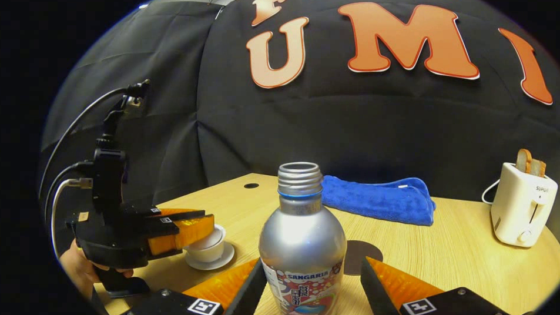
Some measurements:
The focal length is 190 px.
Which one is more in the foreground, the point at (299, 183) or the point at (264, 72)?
The point at (299, 183), by the look of it.
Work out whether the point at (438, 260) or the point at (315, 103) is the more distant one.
That's the point at (315, 103).
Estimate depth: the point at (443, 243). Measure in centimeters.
Roughly 20.1cm.
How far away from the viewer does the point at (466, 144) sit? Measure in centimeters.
The point at (466, 144) sits about 28.7cm away.
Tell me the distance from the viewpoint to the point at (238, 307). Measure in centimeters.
7.3cm.
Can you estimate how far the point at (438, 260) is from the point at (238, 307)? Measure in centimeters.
It's about 29.4cm.
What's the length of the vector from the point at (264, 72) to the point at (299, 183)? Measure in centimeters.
About 63.6cm, straight-line.
